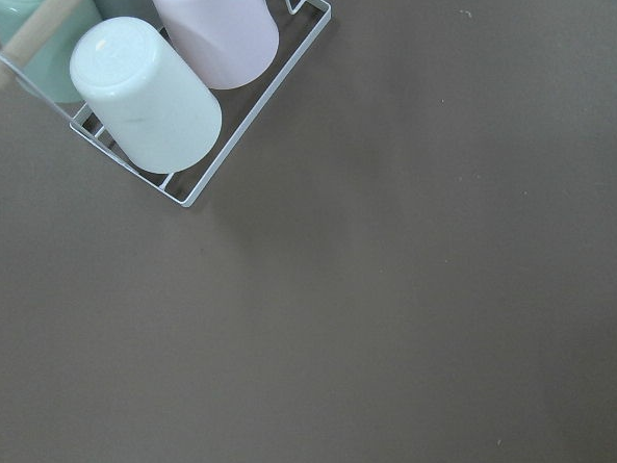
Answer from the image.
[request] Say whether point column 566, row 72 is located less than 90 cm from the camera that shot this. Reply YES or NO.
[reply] YES
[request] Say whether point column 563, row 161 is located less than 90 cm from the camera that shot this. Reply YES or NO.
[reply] YES
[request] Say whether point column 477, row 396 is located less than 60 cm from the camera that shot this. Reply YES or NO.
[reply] YES
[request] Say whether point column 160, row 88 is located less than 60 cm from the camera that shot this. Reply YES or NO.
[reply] YES
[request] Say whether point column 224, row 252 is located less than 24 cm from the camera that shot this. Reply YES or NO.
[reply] NO
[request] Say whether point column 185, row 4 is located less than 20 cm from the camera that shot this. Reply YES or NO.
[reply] NO
